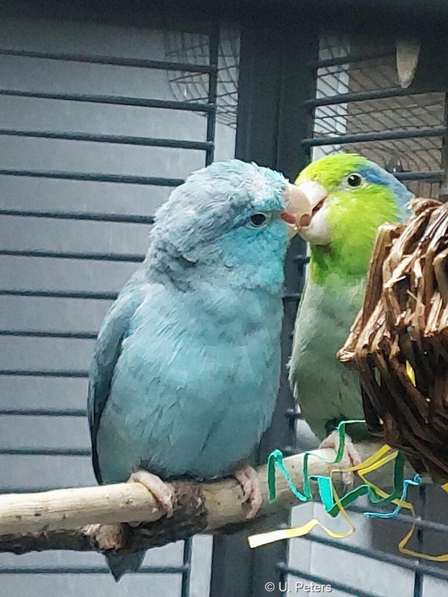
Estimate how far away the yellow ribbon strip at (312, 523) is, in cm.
51.9
